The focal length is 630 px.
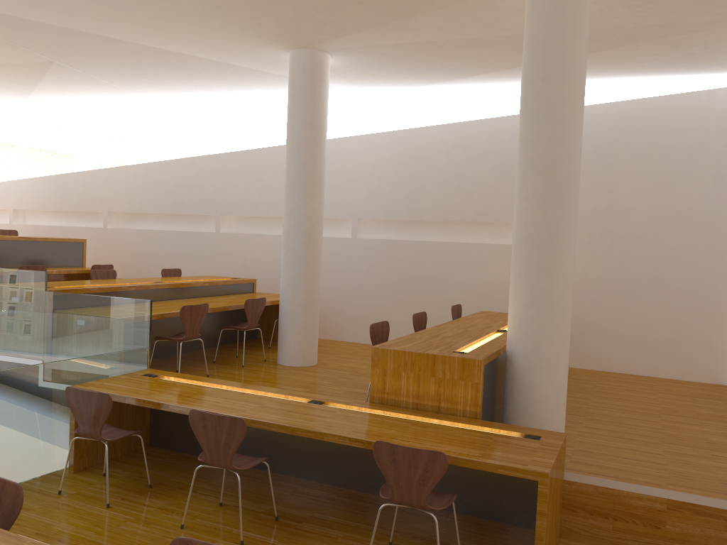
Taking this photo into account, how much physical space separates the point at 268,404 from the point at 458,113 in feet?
16.5

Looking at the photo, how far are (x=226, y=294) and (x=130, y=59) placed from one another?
301 cm

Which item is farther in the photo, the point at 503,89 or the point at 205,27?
the point at 503,89

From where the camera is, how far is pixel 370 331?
4.75m

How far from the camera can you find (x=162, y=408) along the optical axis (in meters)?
4.00

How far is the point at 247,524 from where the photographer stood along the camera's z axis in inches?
145

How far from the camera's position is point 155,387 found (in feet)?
14.4

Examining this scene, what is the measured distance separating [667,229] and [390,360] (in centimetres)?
418

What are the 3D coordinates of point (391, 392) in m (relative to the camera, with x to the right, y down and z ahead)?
(0.19, 0.80, 4.20)

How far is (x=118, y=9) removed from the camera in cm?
584

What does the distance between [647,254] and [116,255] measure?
7.67m

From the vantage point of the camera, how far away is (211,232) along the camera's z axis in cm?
924

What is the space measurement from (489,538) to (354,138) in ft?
18.9

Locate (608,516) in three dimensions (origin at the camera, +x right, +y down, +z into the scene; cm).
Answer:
(142, 142, 365)

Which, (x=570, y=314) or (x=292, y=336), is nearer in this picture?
(x=570, y=314)

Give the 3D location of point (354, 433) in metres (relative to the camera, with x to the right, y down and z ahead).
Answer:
(-0.05, 0.90, 3.54)

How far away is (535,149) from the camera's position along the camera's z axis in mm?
4209

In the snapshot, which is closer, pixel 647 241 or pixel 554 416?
pixel 554 416

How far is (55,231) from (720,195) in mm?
9718

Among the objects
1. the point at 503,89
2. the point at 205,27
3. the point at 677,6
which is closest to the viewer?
the point at 677,6

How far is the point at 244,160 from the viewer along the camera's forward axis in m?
8.98

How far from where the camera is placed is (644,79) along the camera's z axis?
22.4 feet

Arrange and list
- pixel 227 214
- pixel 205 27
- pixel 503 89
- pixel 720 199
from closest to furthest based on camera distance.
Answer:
pixel 205 27 < pixel 720 199 < pixel 503 89 < pixel 227 214
